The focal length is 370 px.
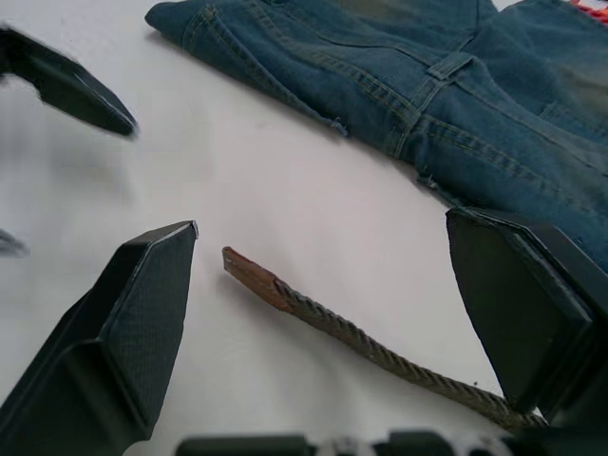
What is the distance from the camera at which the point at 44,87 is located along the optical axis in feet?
0.604

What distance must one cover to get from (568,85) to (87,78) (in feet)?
1.193

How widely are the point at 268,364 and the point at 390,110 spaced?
0.177m

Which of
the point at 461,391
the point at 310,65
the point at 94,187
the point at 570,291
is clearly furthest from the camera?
the point at 310,65

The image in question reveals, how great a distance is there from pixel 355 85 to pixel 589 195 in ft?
0.555

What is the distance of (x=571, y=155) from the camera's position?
254 millimetres

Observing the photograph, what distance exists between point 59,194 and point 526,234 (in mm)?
226

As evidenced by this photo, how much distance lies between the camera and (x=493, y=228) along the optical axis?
0.244ft

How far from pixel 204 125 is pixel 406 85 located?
0.141 meters

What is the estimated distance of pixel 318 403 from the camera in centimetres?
15.6

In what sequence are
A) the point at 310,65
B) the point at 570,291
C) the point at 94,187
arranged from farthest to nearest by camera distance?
the point at 310,65 → the point at 94,187 → the point at 570,291

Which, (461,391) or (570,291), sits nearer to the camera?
(570,291)

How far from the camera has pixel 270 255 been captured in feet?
0.657

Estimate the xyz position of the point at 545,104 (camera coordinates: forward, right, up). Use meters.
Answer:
(0.311, 0.204, 0.100)

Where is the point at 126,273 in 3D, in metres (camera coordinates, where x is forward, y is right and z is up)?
(0.067, -0.032, -0.009)

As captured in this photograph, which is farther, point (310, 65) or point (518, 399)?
point (310, 65)

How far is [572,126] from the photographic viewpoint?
0.298m

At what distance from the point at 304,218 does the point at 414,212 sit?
7.1 centimetres

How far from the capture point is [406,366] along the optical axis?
0.529ft

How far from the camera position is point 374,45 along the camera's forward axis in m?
0.293

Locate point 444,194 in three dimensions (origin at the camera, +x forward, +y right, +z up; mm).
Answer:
(244, 92, 19)

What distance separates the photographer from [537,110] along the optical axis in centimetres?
30.8

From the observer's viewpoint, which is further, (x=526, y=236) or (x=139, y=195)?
(x=139, y=195)
